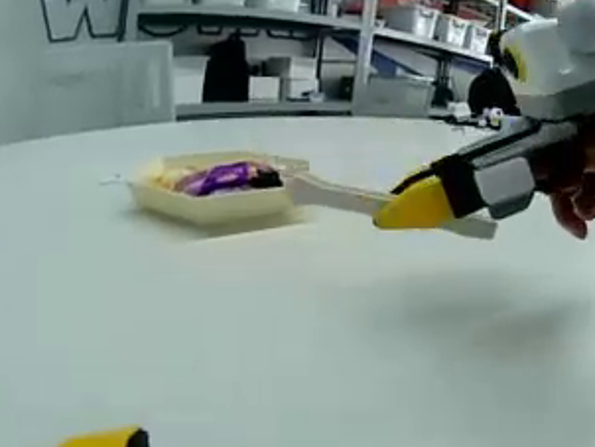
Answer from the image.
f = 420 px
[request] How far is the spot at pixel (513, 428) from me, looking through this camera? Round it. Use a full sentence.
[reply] In this image, the depth of the spot at pixel (513, 428) is roughly 6 inches.
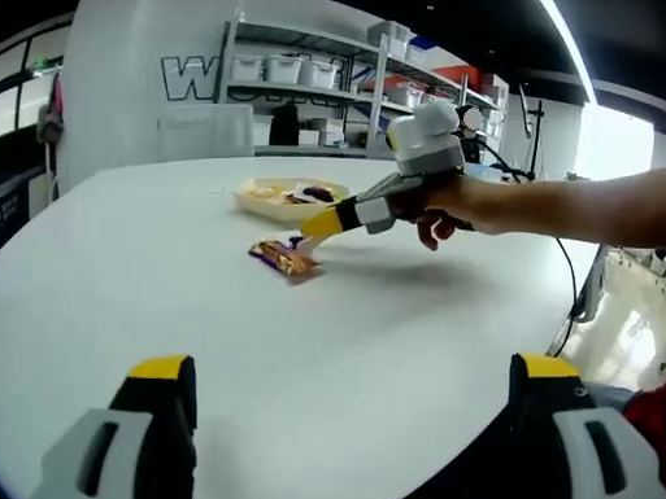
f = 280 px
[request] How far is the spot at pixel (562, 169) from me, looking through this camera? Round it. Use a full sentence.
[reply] In this image, the depth of the spot at pixel (562, 169) is roughly 143 inches.
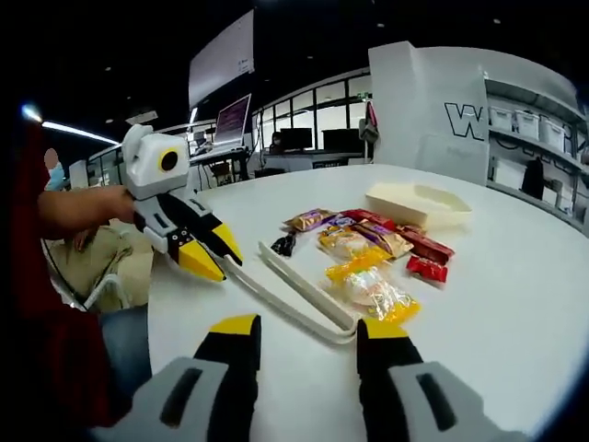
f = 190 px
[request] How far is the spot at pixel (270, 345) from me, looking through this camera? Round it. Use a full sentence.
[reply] In this image, the depth of the spot at pixel (270, 345) is roughly 4 inches.
